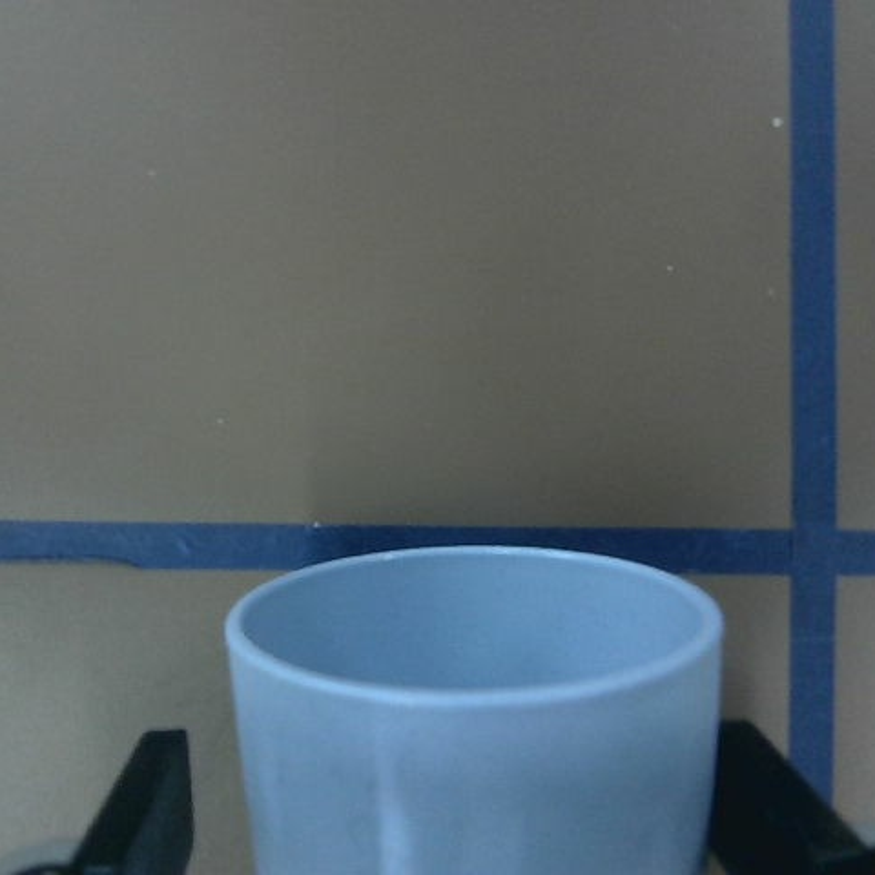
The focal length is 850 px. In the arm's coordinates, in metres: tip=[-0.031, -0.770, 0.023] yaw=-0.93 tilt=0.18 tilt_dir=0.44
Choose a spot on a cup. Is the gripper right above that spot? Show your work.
Cup: at (454, 710)
Going straight down, the gripper lands at: (442, 745)
Gap right in the picture ≈ -0.003 m
Gap up in the picture ≈ 0.020 m
Picture right, in the arm's axes = (cos(yaw), sin(yaw)) = (cos(-0.93), sin(-0.93)) = (0.598, -0.802)
Picture up, in the arm's axes = (-sin(yaw), cos(yaw)) = (0.802, 0.598)
Move = gap right * picture right + gap up * picture up = -0.003 * (0.598, -0.802) + 0.020 * (0.802, 0.598) = (0.014, 0.014) m
New position = tip + move = (-0.031, -0.770) + (0.014, 0.014) = (-0.017, -0.756) m
Distance to move = sqrt(0.014^2 + 0.014^2) = 0.01980 m
Lined up (within 0.02 m)? 0.01980 < 0.02, so yes
